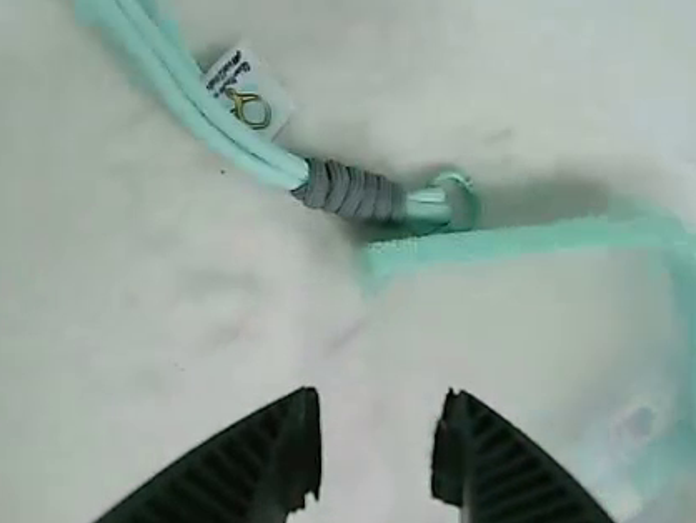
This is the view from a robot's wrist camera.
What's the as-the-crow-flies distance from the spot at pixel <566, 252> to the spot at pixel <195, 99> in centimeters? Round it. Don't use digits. fourteen centimetres
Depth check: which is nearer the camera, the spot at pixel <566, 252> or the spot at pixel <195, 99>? the spot at pixel <195, 99>
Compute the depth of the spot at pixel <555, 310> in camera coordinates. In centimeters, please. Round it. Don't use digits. twenty-seven centimetres
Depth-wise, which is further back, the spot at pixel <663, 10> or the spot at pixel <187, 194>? the spot at pixel <663, 10>
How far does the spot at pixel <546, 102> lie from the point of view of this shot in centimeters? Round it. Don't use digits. twenty-seven centimetres
